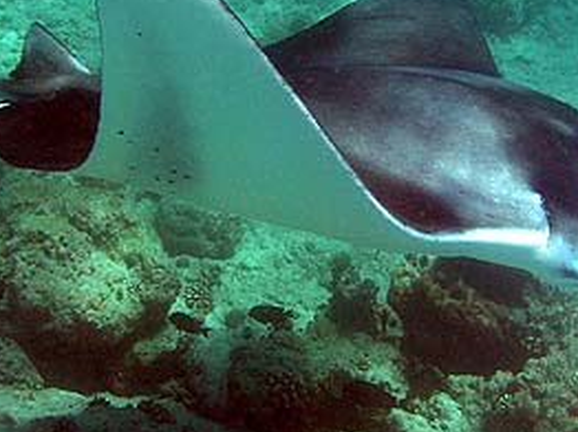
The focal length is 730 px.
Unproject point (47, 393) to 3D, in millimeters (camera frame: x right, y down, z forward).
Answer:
(-1406, 1017, 4465)

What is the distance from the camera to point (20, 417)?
4077 mm

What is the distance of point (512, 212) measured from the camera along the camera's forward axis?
2643mm

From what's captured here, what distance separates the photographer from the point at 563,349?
472 centimetres

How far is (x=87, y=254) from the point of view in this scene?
4590 mm

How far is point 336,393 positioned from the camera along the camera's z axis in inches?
175

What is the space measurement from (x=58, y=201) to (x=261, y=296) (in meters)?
2.01

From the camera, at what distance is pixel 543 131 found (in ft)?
10.2

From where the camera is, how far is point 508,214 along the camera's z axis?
2.63 metres

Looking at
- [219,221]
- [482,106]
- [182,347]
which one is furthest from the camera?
[219,221]

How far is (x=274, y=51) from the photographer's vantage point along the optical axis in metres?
4.62

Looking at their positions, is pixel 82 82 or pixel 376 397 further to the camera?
pixel 376 397

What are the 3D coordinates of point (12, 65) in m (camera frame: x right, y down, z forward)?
(-3.21, -1.77, 8.41)

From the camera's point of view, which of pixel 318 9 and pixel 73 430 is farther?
pixel 318 9

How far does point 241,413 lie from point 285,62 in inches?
79.1

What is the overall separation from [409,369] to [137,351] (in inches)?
72.1

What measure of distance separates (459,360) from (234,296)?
190cm

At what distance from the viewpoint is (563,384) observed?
451cm

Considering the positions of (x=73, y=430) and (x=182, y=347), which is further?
(x=182, y=347)

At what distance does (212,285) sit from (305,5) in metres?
5.67

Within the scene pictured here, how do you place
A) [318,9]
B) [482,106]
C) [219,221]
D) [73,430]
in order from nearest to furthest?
[482,106] < [73,430] < [219,221] < [318,9]

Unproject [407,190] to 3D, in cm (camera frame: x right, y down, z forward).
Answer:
(44, -10, 269)

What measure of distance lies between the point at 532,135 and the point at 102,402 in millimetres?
2732
